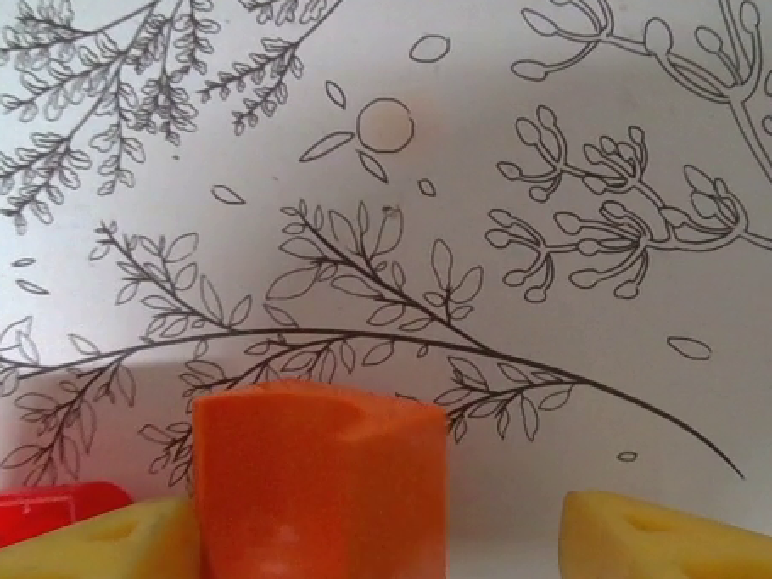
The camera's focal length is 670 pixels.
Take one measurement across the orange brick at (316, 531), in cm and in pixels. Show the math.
Physical span ≈ 3.5 cm
Edge pixels: (201, 531), (445, 531)
Span in pixels = 445 - 201 = 244 px
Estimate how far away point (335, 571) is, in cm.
8.4
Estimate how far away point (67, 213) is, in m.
0.11
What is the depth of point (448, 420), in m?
0.11
